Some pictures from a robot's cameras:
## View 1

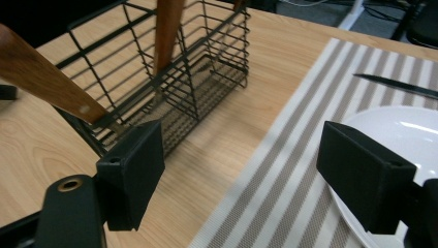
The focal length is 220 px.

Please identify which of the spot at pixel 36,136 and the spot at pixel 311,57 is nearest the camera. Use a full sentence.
Measured from the camera, the closer of the spot at pixel 36,136 and the spot at pixel 311,57 is the spot at pixel 36,136.
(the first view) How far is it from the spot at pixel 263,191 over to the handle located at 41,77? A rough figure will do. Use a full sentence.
The distance from the spot at pixel 263,191 to the handle located at 41,77 is 21 cm.
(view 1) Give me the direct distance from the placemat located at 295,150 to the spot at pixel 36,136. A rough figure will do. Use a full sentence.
The distance from the placemat located at 295,150 to the spot at pixel 36,136 is 35 cm.
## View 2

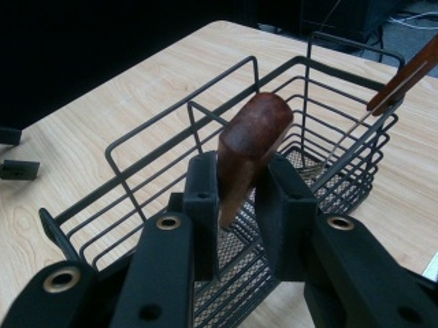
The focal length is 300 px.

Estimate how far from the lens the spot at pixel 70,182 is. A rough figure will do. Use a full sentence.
The range from the camera to the spot at pixel 70,182 is 35 cm.
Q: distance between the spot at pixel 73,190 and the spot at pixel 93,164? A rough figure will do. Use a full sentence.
A straight line from the spot at pixel 73,190 to the spot at pixel 93,164 would be 4 cm long.
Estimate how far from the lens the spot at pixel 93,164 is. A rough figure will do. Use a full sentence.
Seen from the camera, the spot at pixel 93,164 lies at a depth of 37 cm.
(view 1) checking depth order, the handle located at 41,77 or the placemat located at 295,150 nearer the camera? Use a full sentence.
In the depth comparison of the handle located at 41,77 and the placemat located at 295,150, the closer one is the handle.
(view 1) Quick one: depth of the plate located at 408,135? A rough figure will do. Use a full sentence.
The plate located at 408,135 appears at a camera distance of 26 cm.
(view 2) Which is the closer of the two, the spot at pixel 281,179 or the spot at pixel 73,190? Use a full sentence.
In the depth comparison of the spot at pixel 281,179 and the spot at pixel 73,190, the closer one is the spot at pixel 281,179.
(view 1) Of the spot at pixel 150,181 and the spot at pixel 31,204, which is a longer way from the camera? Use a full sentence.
Checking the spot at pixel 150,181 against the spot at pixel 31,204, the farther from the camera turns out to be the spot at pixel 31,204.
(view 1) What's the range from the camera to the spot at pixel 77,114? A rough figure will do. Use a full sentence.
Seen from the camera, the spot at pixel 77,114 lies at a depth of 13 cm.
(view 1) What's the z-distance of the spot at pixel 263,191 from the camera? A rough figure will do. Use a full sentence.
The estimated depth of the spot at pixel 263,191 from the camera is 23 cm.
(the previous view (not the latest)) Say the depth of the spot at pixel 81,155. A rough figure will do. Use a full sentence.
As far as I can tell, the spot at pixel 81,155 is 28 cm from the camera.
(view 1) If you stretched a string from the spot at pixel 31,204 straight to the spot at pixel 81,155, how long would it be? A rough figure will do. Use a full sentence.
Taking depth into account, the spot at pixel 31,204 and the spot at pixel 81,155 are 7 cm apart.
